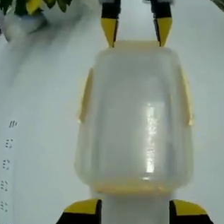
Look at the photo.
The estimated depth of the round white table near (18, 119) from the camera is 27cm.
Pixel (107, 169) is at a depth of 19cm.
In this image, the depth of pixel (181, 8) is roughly 37cm.
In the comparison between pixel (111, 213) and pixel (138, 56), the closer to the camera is pixel (111, 213).
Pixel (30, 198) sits 19cm from the camera.
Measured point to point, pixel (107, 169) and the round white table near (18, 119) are 22cm apart.
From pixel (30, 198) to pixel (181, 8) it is 63cm.
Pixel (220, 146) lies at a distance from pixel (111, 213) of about 18cm.
